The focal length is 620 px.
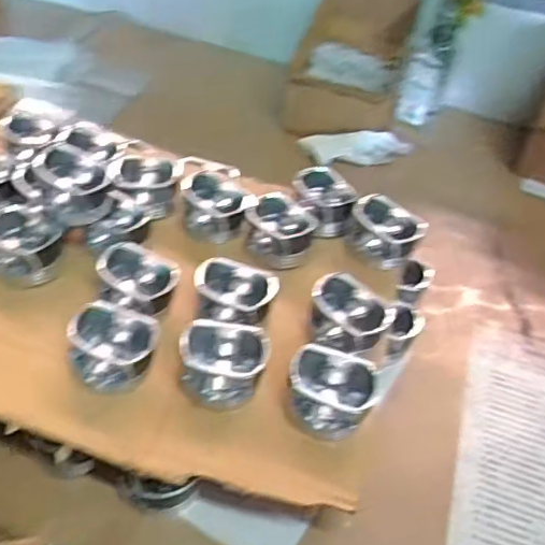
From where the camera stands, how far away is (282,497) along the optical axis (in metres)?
0.495

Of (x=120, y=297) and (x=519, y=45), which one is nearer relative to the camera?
(x=120, y=297)

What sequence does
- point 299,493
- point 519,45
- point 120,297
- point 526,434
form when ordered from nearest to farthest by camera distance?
point 299,493 < point 120,297 < point 526,434 < point 519,45

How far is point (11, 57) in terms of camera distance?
94.5 cm

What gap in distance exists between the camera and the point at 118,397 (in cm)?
53.8

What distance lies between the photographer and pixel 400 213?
2.240 ft

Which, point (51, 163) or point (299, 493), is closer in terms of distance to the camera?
point (299, 493)

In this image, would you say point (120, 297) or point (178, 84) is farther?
point (178, 84)

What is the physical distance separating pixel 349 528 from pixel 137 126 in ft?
2.199

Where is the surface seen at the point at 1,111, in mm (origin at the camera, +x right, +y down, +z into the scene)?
(-364, -216, 800)

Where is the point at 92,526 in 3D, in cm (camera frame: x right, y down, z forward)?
(-15.5, 21.8, 52.5)

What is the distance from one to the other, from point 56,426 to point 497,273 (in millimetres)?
535

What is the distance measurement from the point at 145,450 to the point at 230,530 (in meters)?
0.109

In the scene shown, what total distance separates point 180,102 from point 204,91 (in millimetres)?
43

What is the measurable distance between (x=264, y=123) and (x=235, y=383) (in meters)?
0.493

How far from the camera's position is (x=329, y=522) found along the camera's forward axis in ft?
1.823

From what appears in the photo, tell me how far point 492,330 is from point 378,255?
162 millimetres

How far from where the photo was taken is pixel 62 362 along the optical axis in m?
0.551

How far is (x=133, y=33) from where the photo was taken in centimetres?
106.0

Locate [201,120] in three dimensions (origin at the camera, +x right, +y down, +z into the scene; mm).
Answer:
(-111, -235, 943)

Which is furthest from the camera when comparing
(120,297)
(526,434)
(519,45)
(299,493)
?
(519,45)

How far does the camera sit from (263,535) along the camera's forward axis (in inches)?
21.44

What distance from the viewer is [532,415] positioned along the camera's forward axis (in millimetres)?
658
